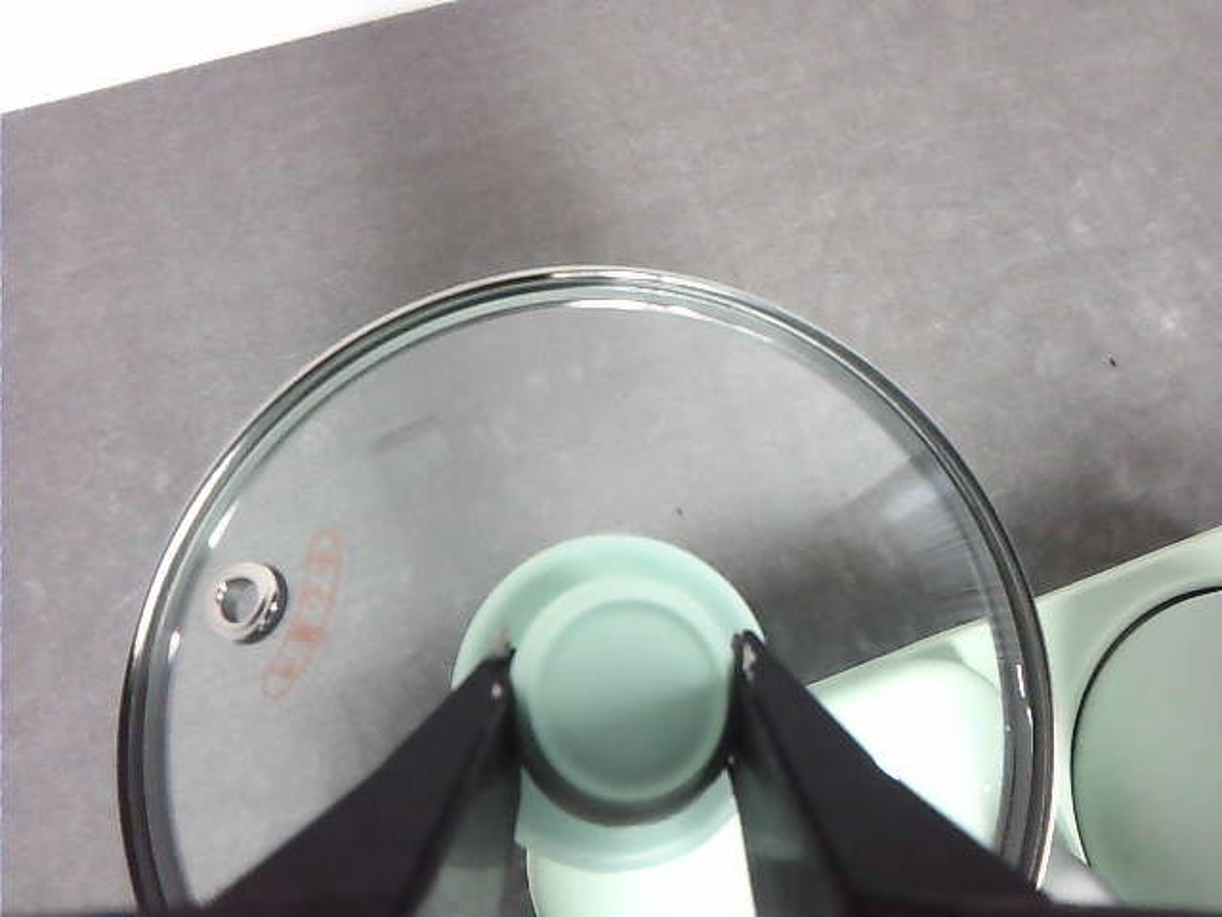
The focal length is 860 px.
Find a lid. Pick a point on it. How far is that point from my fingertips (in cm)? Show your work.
Where the fingertips would meet: pixel (632, 667), depth ≈ 12.3 cm
Lid: pixel (520, 415), depth ≈ 37.9 cm
Forward = object depth - fingertip depth = 37.9 - 12.3 = 25.6 cm
Right of the fingertips ≈ -4.7 cm
Down from the fingertips ≈ -4.9 cm
Straight-line distance = √(forward² + right² + down²) = √(25.6² + (-4.7)² + (-4.9)²) = 26.5 cm
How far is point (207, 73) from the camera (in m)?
0.428
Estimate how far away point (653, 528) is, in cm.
37.9
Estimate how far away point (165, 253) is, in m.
0.401
